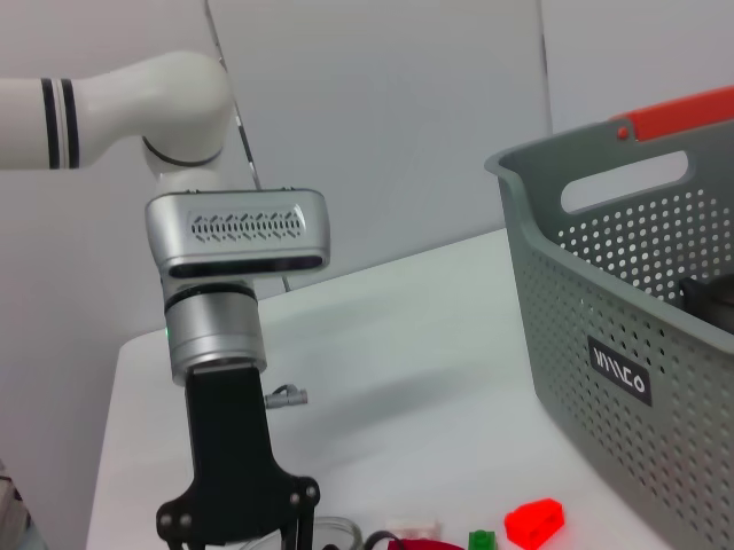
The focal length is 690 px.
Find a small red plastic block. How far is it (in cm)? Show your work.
Position in the image: (533, 521)
Endpoints: (507, 532), (563, 518)
Size in the image = √((563 - 507)² + (532 - 518)²) = 58 px
True size ≈ 3.6 cm
Depth = focal length · true size / size in the image = 690 · 3.6 / 58 = 42.8 cm
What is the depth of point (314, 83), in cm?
83.2
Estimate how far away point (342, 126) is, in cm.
85.7
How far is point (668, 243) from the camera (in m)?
0.57
